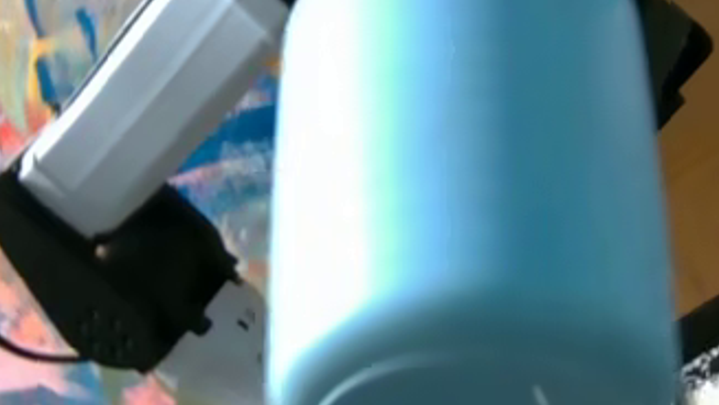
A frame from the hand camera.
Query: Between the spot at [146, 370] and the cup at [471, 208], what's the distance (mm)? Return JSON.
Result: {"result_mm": 372}
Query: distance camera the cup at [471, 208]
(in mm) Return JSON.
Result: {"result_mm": 88}
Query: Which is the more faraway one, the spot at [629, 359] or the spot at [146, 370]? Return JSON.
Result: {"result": "spot at [146, 370]"}
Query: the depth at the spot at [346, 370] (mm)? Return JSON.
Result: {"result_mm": 89}
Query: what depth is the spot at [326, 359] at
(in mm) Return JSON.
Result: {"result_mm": 89}
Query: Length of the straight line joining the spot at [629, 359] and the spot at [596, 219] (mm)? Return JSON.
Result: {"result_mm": 19}
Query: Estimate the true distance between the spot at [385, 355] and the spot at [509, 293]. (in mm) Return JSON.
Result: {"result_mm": 17}
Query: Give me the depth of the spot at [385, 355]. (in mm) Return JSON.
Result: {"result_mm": 86}
